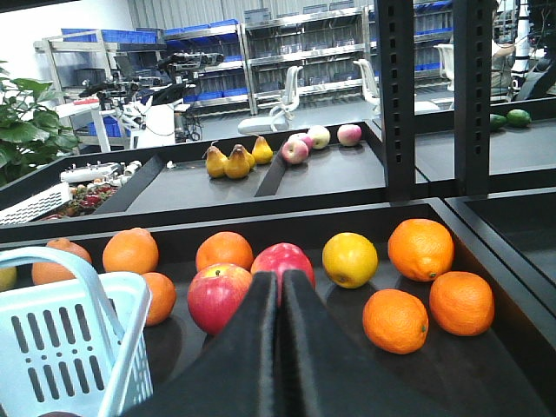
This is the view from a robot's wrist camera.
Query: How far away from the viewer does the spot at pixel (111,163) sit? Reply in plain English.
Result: The depth is 60.7 inches.
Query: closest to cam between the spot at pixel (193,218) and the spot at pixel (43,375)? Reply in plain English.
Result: The closer one is the spot at pixel (43,375).
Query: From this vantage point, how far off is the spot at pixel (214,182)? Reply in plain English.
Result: It's roughly 52.1 inches from the lens.
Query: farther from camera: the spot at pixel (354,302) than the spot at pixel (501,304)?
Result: Yes.
